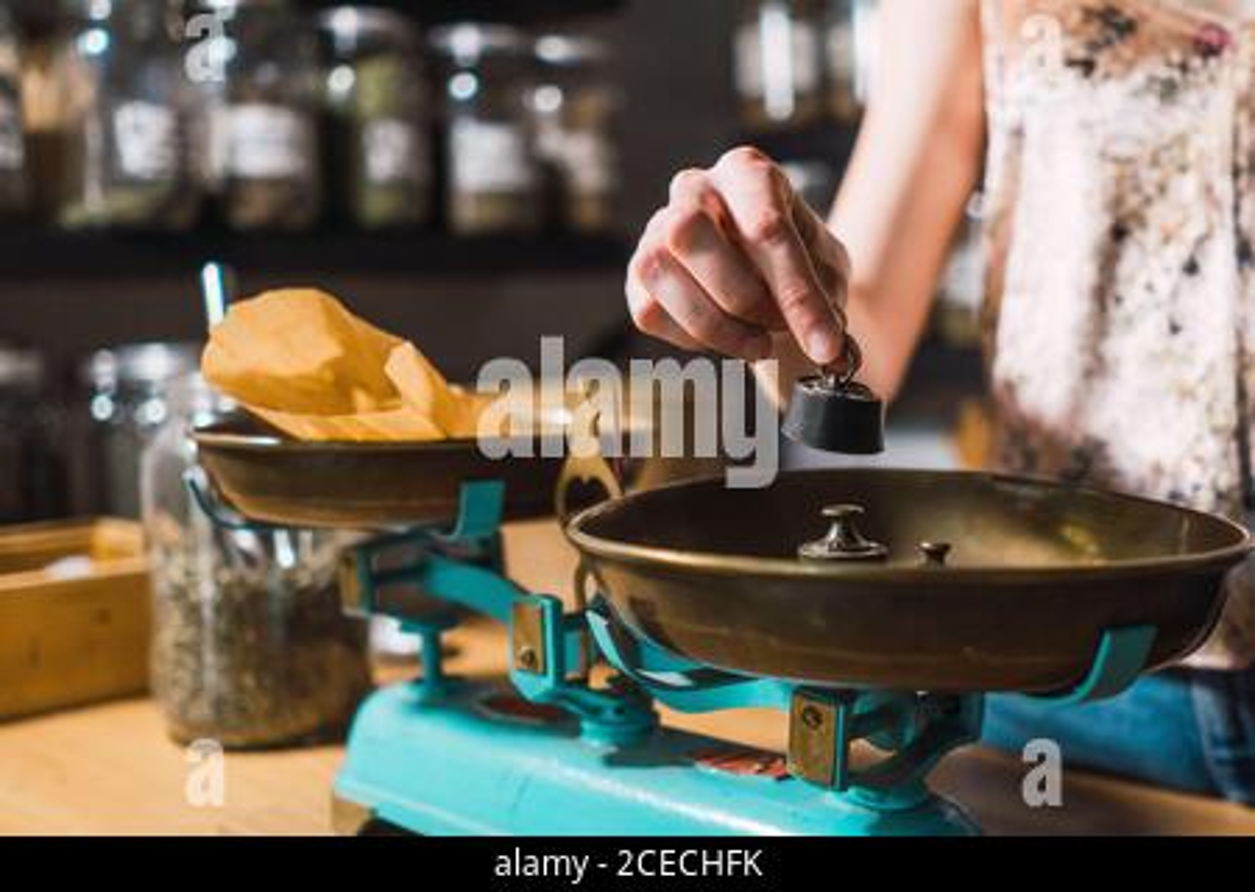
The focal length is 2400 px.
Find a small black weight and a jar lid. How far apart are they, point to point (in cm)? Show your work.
Small black weight: at (835, 416), depth ~ 92.4 cm
Jar lid: at (140, 363), depth ~ 168.5 cm
Difference in the image plane ~ 42.4 cm
Depth difference = 168.5 - 92.4 = 76.1 cm
Total distance = sqrt(difference in the image plane**2 + depth difference**2) = sqrt(42.4**2 + 76.1**2) = 87.1 cm
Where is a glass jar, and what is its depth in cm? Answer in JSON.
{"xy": [241, 609], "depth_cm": 130.2}
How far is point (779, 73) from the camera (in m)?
2.221
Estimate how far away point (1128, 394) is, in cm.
122.8
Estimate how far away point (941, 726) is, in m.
0.959
